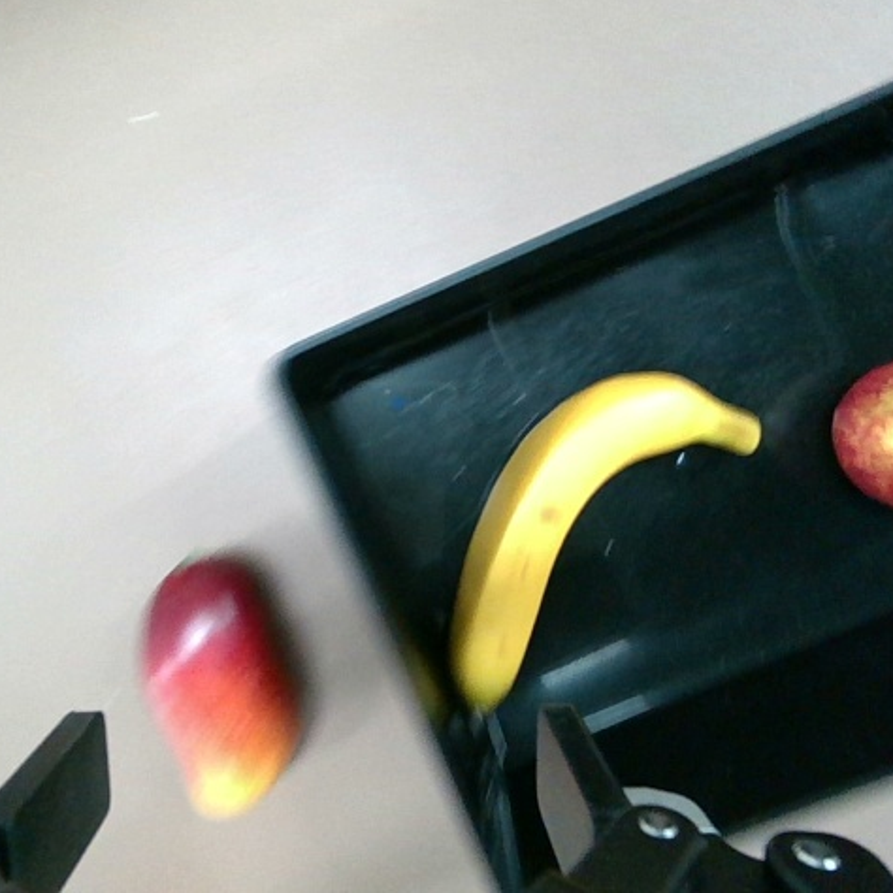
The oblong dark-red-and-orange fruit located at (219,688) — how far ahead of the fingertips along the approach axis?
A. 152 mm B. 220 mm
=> A
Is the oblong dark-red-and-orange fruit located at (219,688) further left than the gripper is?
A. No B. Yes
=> B
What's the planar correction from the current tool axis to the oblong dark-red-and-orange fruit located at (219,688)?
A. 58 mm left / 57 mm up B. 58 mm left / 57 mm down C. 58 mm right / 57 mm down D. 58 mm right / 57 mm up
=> B
